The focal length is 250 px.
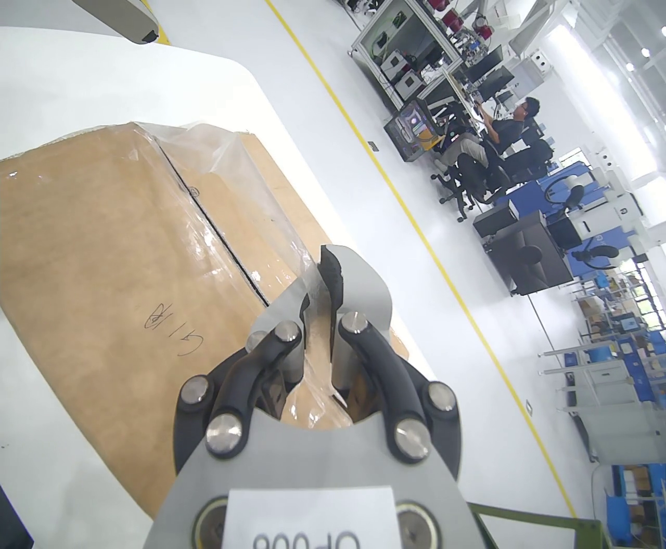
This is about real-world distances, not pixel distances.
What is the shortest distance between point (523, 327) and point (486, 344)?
60.33 inches

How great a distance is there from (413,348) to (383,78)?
3.54 metres

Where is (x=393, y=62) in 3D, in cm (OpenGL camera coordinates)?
(85.3, 247.3, -292.9)

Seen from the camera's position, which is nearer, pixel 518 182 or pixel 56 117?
pixel 56 117

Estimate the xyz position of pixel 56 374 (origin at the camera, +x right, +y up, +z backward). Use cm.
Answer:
(-14.4, -6.0, -12.3)

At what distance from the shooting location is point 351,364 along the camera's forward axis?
84 mm

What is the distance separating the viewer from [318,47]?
103.47 inches

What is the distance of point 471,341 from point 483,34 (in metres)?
3.92

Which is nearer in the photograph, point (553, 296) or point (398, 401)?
point (398, 401)

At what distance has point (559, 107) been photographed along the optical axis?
392.2 cm

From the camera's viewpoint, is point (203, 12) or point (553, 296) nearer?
point (203, 12)

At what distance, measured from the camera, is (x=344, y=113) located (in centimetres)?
237.1

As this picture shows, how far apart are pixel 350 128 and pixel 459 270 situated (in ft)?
6.03

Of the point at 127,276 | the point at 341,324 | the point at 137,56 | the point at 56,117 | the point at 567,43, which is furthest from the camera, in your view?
the point at 567,43

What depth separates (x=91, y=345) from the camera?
0.446 feet

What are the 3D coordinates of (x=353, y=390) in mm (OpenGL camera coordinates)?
(10, -45, -87)

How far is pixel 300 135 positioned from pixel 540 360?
434.8 cm

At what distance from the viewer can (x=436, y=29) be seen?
2558mm

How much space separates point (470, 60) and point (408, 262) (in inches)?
98.70

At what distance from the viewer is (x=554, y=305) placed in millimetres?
4348

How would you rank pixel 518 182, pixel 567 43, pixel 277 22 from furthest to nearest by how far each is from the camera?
pixel 567 43
pixel 518 182
pixel 277 22

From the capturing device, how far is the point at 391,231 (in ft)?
6.72

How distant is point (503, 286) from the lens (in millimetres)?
3454
